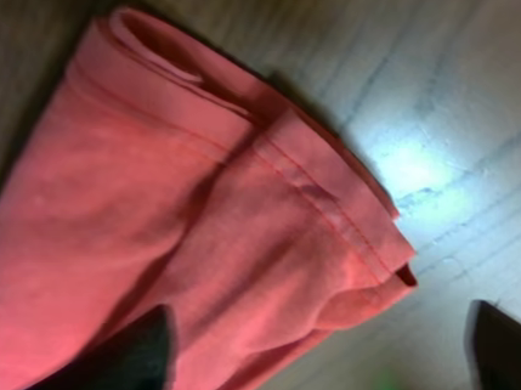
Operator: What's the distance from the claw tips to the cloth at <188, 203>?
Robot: about 0.073 m
